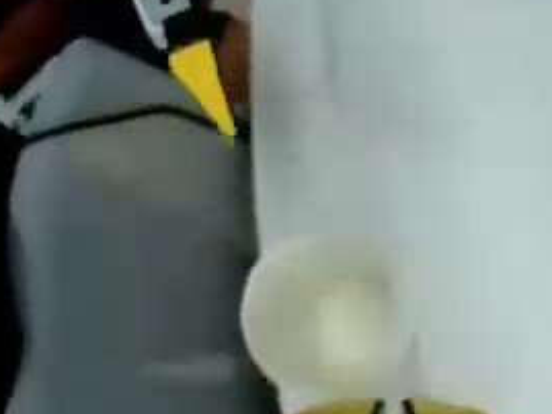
Tell me how far into the scene point [161, 275] sits, measured from the camera. Reply in plain English.
Approximately 29.1 centimetres.

From the camera, how far is point [68, 191]? Reply in plain English.
Estimated at 26.3 centimetres.

Where along the depth axis is point [495, 263], counting from the camera? Reply in plain English.
Estimated at 25.2 centimetres.

Depth of point [456, 197] from the viewer? Reply in plain English.
Depth: 27.6 centimetres.

Point [550, 312] and point [333, 177]: which one is nearer to the camera? Reply in plain English.
Point [550, 312], it seems.

I need the actual distance from point [208, 290] to point [333, 177], not the on-screen one. Reply in plain English.
Around 12.3 centimetres.

How far off is point [495, 263] from point [550, 312]? Reply in plain English.
I get 4.9 centimetres.

Distance, point [456, 197] to point [68, 191]? Reply in plain English.
I get 25.9 centimetres.

